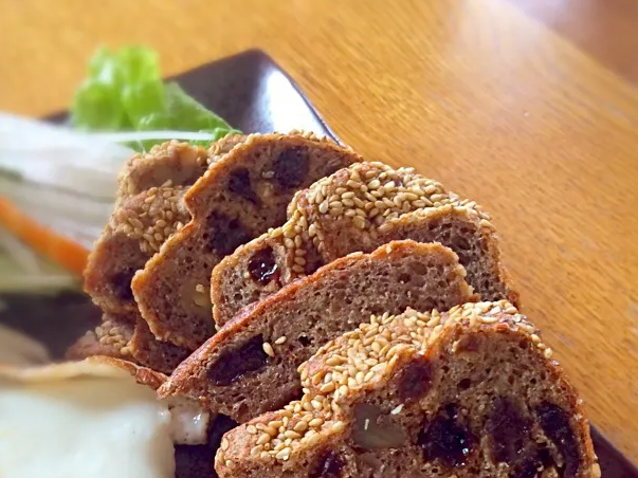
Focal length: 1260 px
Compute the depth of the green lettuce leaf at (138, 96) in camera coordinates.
Approx. 34.0 cm
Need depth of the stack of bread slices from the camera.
Approx. 23.7 cm
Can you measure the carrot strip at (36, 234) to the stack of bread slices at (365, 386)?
Approx. 12.1 cm
